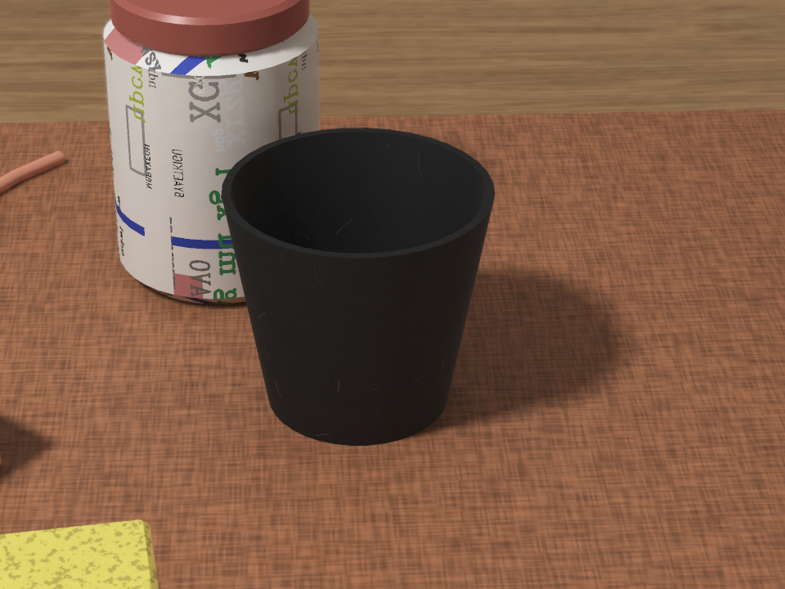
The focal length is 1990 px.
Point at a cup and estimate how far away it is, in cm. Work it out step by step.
Position in the image: (357, 311)
Endpoints: (343, 128), (414, 434)
Span in the image = sqrt((414 - 343)^2 + (434 - 128)^2) = 314 px
True span ≈ 11.1 cm
Distance from the camera = focal length * true span / span in the image = 1990 * 11.1 / 314 = 70.3 cm
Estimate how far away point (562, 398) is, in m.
0.707
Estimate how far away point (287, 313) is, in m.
0.651
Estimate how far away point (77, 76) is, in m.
2.489
